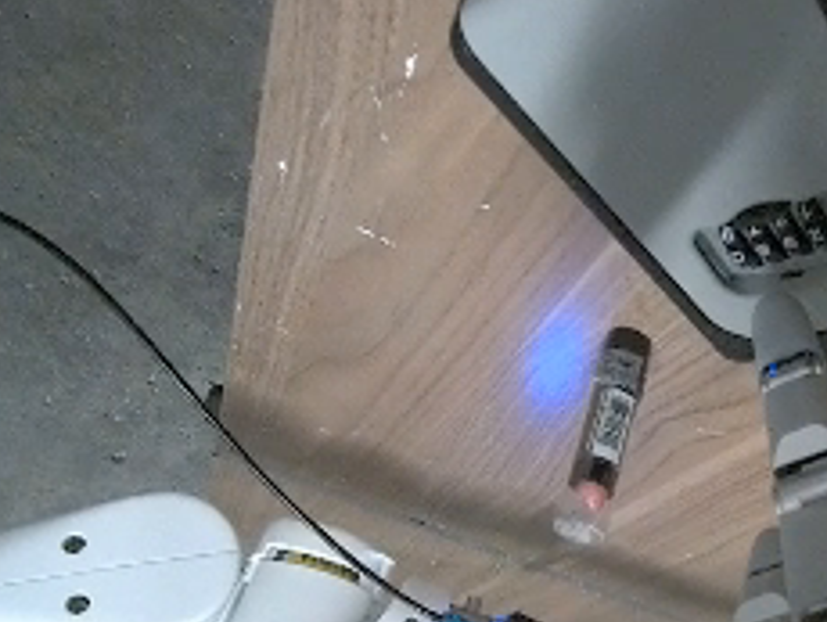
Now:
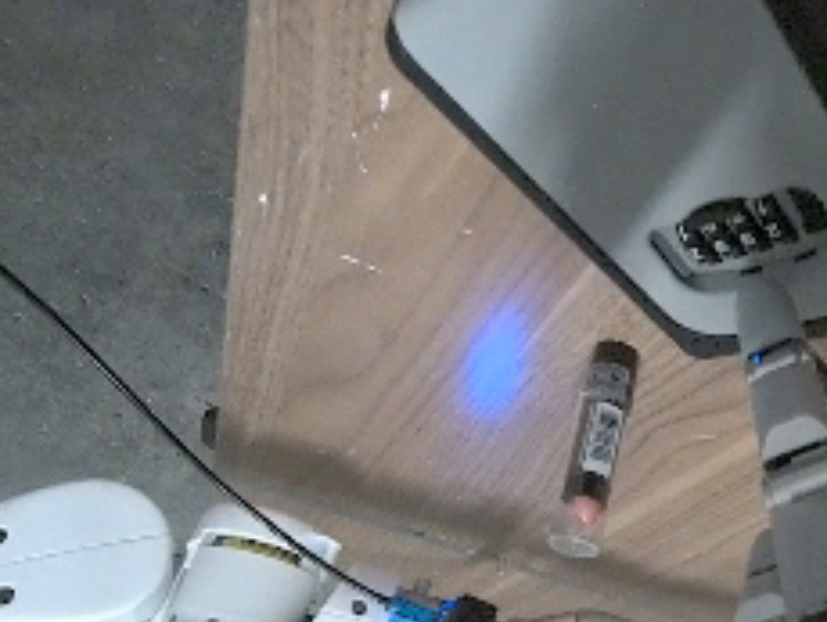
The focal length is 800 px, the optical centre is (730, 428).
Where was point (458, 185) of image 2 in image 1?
[479, 157]
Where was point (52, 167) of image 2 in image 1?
[68, 140]
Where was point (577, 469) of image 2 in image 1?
[585, 454]
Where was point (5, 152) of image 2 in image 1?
[22, 123]
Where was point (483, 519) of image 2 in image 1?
[488, 506]
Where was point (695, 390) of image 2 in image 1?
[706, 383]
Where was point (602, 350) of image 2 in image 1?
[615, 337]
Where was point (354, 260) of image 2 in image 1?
[369, 233]
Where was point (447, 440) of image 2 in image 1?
[453, 425]
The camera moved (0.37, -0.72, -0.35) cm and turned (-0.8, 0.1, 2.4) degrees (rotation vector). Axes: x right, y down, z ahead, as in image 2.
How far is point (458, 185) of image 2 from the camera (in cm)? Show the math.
Same point in image 1: (479, 157)
Lens distortion: small, but non-square pixels can throw off triangulation
Depth ≈ 24.9 cm
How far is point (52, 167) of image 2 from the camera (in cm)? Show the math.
Same point in image 1: (68, 140)
Lens distortion: small, but non-square pixels can throw off triangulation
Depth ≈ 71.5 cm
